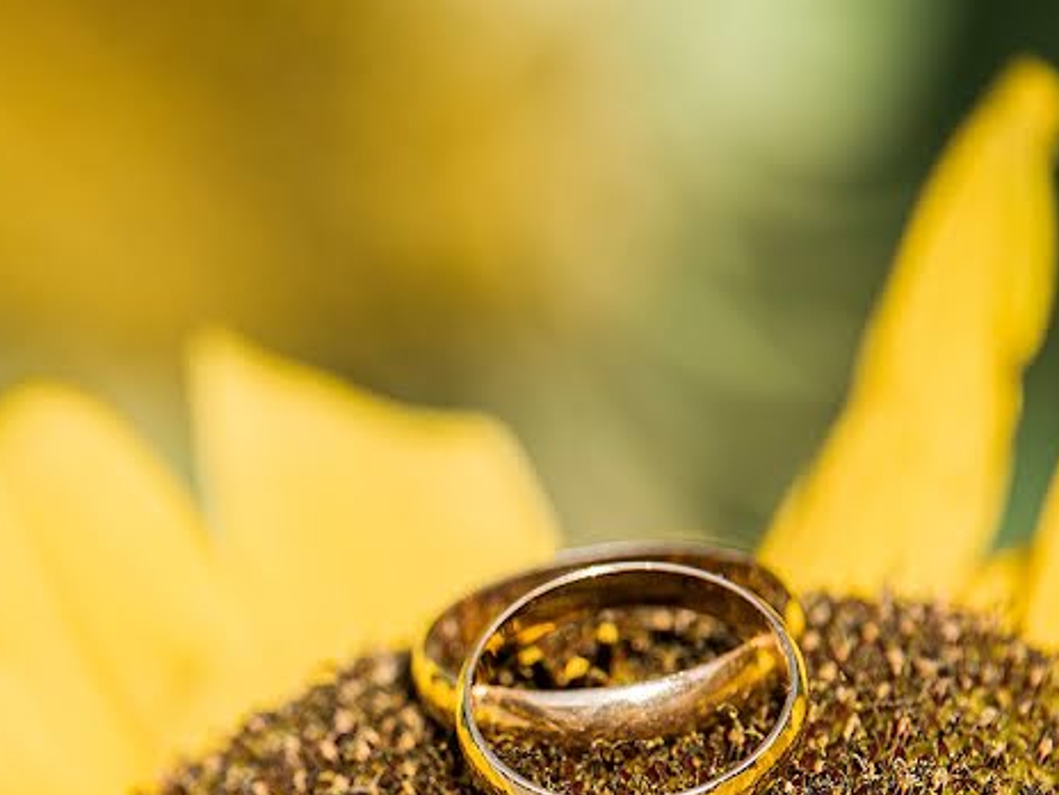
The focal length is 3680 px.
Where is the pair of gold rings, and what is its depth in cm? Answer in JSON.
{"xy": [631, 702], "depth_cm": 19.7}
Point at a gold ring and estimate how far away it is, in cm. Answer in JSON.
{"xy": [592, 704], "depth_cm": 19.7}
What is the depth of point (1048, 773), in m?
0.19
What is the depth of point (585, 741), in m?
0.20
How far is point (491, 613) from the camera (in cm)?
21.8
